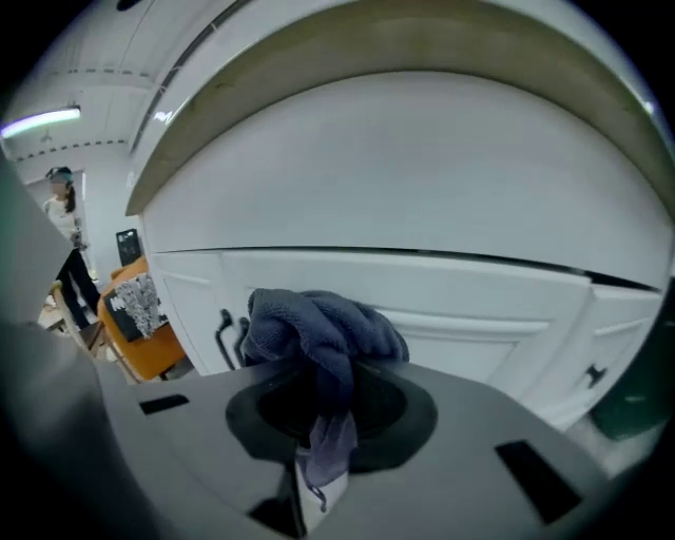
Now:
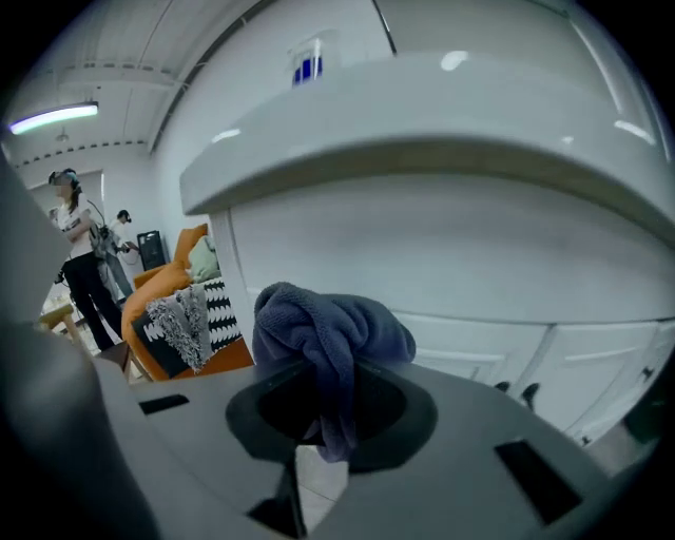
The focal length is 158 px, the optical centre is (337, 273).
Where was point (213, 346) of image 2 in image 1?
[160, 318]
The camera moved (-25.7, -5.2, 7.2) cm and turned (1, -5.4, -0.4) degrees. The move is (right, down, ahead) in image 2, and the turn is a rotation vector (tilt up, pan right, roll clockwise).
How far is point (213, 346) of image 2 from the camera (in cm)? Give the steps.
Same point in image 1: (160, 318)
Lens distortion: too large to triangulate
Depth: about 39.6 cm
